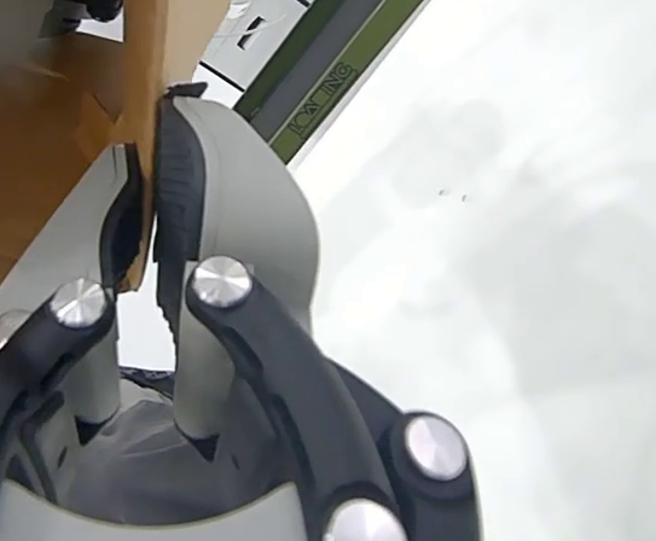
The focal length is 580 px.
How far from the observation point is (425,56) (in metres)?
0.52

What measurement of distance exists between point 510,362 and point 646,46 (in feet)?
0.62

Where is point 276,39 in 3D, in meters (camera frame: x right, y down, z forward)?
(-0.155, -0.697, 1.719)

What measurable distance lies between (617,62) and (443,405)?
0.718 ft

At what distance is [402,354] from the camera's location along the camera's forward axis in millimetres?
408

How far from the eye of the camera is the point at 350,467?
0.237 ft

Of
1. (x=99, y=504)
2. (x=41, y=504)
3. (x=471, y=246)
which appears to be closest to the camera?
(x=41, y=504)

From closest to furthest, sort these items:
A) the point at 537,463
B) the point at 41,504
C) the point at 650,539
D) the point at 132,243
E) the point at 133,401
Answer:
the point at 41,504
the point at 132,243
the point at 650,539
the point at 537,463
the point at 133,401

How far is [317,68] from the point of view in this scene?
3.686ft

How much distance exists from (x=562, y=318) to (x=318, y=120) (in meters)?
0.77

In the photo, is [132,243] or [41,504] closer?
[41,504]

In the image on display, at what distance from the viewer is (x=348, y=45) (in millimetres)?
976

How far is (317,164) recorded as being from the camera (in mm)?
596

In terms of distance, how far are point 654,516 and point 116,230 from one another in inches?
9.89

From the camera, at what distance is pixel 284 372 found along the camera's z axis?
7.8 cm

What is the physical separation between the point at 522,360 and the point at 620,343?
5.0cm

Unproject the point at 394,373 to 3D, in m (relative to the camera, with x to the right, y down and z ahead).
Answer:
(0.037, 0.065, 0.406)

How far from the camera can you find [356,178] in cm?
53.0

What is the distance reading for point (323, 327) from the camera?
0.48 m

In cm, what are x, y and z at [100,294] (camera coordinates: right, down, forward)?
(-3.3, 0.4, 8.2)

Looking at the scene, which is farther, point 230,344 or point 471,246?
point 471,246

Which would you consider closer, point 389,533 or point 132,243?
point 389,533

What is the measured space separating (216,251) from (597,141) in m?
0.32
